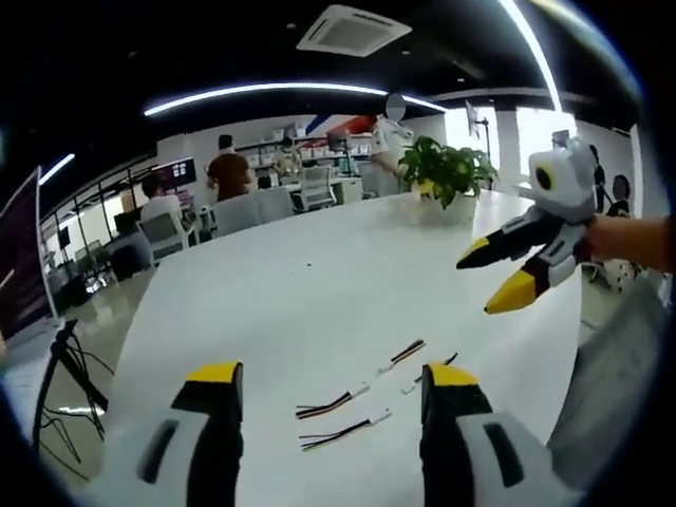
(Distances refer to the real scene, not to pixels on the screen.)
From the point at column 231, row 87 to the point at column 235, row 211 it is 13 ft.
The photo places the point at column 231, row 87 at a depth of 10 ft.
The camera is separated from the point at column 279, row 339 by 1 ft.
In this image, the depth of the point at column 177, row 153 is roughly 13 ft.
